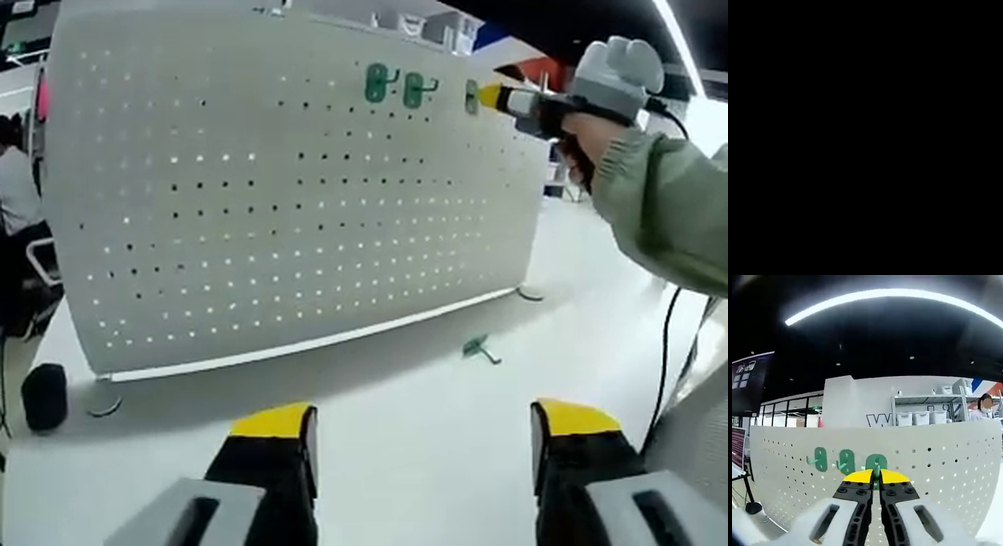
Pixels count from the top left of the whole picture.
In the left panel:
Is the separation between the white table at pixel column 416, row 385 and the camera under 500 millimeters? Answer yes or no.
yes
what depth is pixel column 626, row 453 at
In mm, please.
60 millimeters
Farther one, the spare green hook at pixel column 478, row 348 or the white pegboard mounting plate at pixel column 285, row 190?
the spare green hook
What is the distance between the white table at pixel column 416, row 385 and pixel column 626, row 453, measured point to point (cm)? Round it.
32 centimeters
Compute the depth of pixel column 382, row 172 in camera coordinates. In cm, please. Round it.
38 centimeters
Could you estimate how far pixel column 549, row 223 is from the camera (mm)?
1184 millimeters
